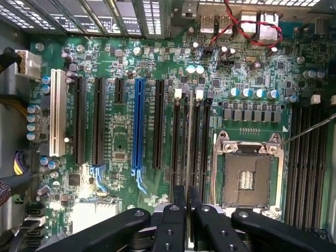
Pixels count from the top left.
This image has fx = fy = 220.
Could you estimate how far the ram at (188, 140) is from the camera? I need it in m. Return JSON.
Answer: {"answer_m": 0.224}
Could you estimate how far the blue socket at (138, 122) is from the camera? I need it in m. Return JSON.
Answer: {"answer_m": 0.221}
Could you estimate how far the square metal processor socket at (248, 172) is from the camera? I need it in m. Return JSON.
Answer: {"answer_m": 0.228}
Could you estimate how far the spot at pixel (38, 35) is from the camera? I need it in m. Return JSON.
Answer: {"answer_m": 0.220}
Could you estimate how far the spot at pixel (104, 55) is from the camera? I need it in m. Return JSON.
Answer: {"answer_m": 0.223}
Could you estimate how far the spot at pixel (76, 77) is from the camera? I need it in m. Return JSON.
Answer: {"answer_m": 0.214}
